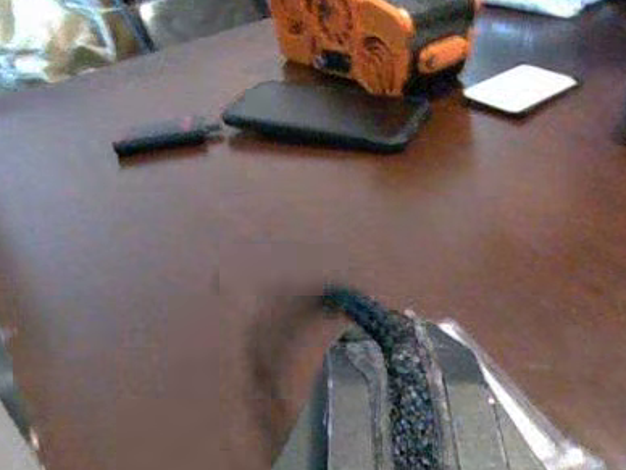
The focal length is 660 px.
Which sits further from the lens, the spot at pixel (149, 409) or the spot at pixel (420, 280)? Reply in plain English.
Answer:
It's the spot at pixel (420, 280).
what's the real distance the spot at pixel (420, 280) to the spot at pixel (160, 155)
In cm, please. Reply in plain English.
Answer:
Around 24.4 centimeters.
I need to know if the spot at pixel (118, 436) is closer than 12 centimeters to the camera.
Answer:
no
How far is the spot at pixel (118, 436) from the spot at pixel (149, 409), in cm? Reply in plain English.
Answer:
Straight line: 1.7 centimeters.
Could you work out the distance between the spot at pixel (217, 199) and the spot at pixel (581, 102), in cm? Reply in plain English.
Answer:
28.0 centimeters
